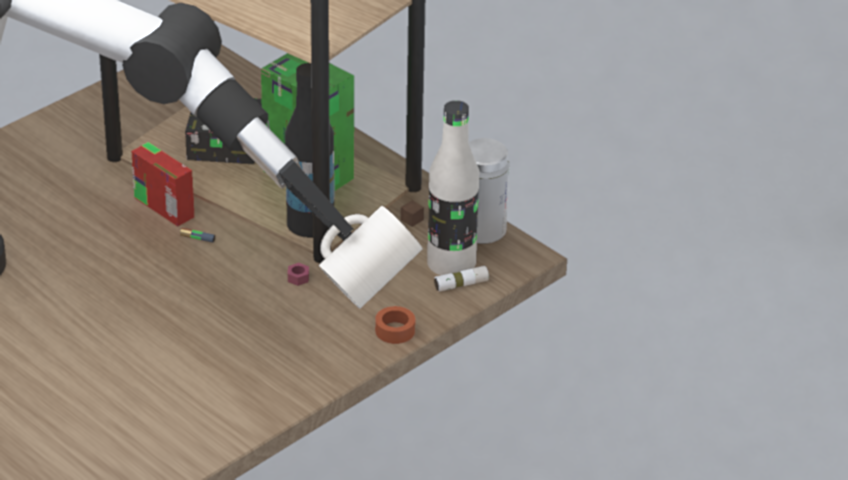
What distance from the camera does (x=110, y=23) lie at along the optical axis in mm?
2713

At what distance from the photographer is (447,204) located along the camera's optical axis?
2.93 m

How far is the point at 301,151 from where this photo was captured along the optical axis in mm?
2965

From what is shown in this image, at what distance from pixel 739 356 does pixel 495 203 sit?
1332 mm

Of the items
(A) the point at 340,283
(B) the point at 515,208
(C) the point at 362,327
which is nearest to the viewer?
(A) the point at 340,283

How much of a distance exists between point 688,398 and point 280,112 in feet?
4.32

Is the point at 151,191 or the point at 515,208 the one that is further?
the point at 515,208

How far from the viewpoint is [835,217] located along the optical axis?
179.44 inches

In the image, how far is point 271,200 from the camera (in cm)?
310.5

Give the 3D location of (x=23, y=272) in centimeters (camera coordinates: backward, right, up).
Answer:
(-298.8, -48.9, -4.0)

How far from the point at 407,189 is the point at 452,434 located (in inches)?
39.82

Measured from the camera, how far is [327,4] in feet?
9.15

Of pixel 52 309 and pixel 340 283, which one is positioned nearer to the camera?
pixel 340 283

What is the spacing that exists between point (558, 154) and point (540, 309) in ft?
1.56

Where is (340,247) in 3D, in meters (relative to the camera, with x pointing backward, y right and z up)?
(-2.702, -0.092, -0.008)

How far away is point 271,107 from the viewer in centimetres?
307.7

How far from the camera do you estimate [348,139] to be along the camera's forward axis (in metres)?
3.10
